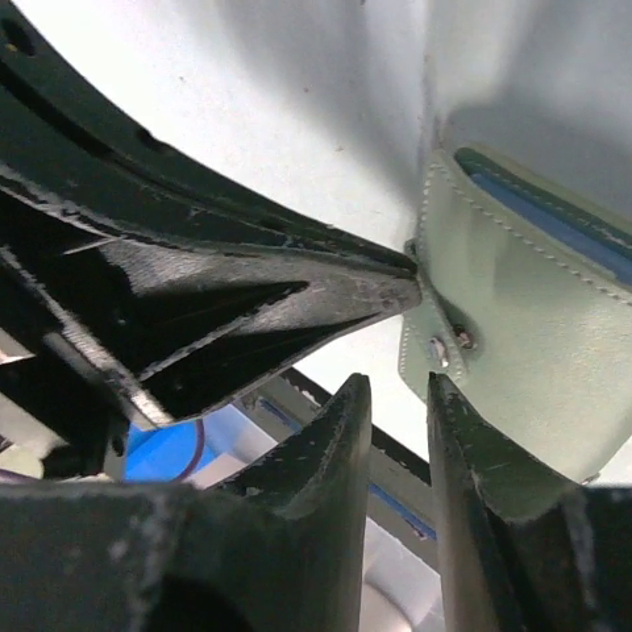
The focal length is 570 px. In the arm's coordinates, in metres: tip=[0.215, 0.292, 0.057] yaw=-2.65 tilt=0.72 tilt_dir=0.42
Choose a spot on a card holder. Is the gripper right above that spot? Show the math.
Card holder: at (569, 316)
Where the gripper would land: (463, 323)
Offset right in the picture ≈ 0.029 m
Offset up in the picture ≈ 0.024 m
Picture right, in the arm's axes = (cos(yaw), sin(yaw)) = (cos(-2.65), sin(-2.65)) = (-0.882, -0.472)
Picture up, in the arm's axes = (-sin(yaw), cos(yaw)) = (0.472, -0.882)
Move = offset right * picture right + offset up * picture up = 0.029 * (-0.882, -0.472) + 0.024 * (0.472, -0.882) = (-0.014, -0.035) m
New position = tip + move = (0.215, 0.292) + (-0.014, -0.035) = (0.201, 0.257) m
Length of the move = sqrt((-0.014)^2 + (-0.035)^2) = 0.038 m
Lined up (within 0.02 m)? 0.038 >= 0.02, so no
